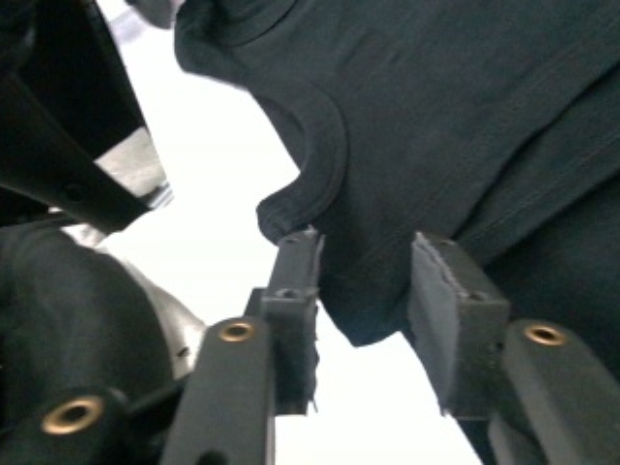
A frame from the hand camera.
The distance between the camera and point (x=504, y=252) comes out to one hundred eleven millimetres.
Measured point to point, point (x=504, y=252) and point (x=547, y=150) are forty-two millimetres apart.
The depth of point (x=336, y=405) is one hundred forty-two millimetres.
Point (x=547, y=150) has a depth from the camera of one hundred twenty-nine millimetres.
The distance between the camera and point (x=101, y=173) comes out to four hundred seventy millimetres.
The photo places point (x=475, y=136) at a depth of one hundred forty-two millimetres.
